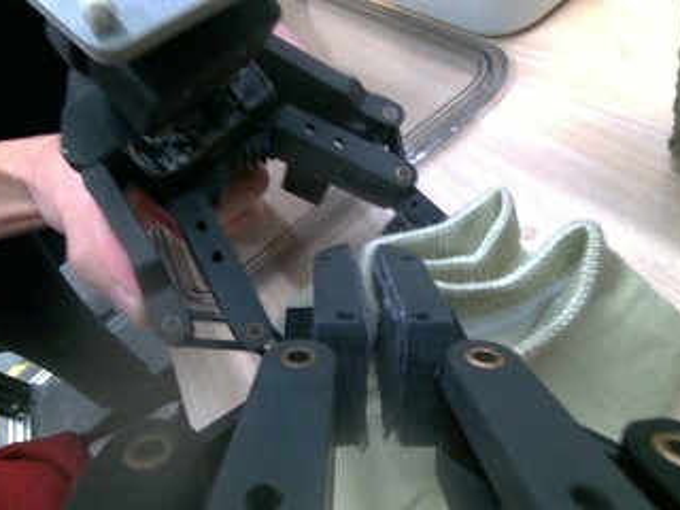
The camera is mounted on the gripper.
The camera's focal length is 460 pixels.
Camera-to-spot at pixel (432, 86) range?
=> about 9.4 inches
Which one's nearer, the spot at pixel (545, 122) or the spot at pixel (421, 317)?
=> the spot at pixel (421, 317)
Find the distance between the spot at pixel (83, 247) and the spot at pixel (260, 120).
=> about 3.0 inches
Which of the two, the spot at pixel (445, 164) or the spot at pixel (205, 219), is further from the camera?
=> the spot at pixel (445, 164)
I'd like the distance from the camera to the spot at pixel (83, 247).
=> about 6.1 inches
